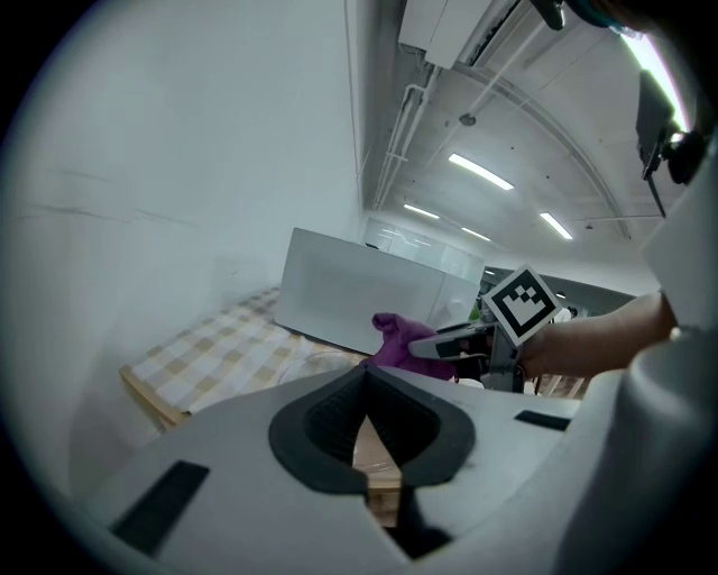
Query: I'd like the distance from the camera to the point at (x=453, y=315).
(A) 9.2 centimetres (B) 68.3 centimetres (C) 18.0 centimetres (D) 35.0 centimetres
Result: (D)
Query: How far away from the viewer does the point at (x=365, y=129) sit?
(A) 168.8 centimetres (B) 652.5 centimetres (C) 331.8 centimetres (D) 85.8 centimetres
Result: (A)
Query: Determine the distance from the point at (x=373, y=178) to the point at (x=453, y=315).
(A) 250.3 centimetres (B) 405.9 centimetres
Result: (B)
Query: which one closer to camera, the point at (x=275, y=191) or the point at (x=373, y=178)?
(A) the point at (x=373, y=178) (B) the point at (x=275, y=191)
Result: (B)
Query: Can you tell how far the point at (x=321, y=432) is from the camera?
(A) 6.0 centimetres (B) 1.3 centimetres (C) 2.8 centimetres
Result: (A)
Query: Check which of the point at (x=214, y=337) and the point at (x=297, y=423) is farther from the camera.
(A) the point at (x=214, y=337) (B) the point at (x=297, y=423)
Result: (A)
